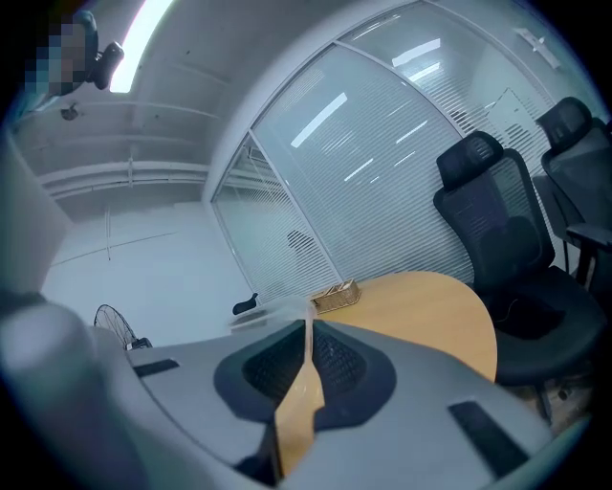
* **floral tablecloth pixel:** floral tablecloth not found
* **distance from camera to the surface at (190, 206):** 71.1 inches
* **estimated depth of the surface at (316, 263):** 43.8 inches
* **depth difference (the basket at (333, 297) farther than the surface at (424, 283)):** 10.5 inches
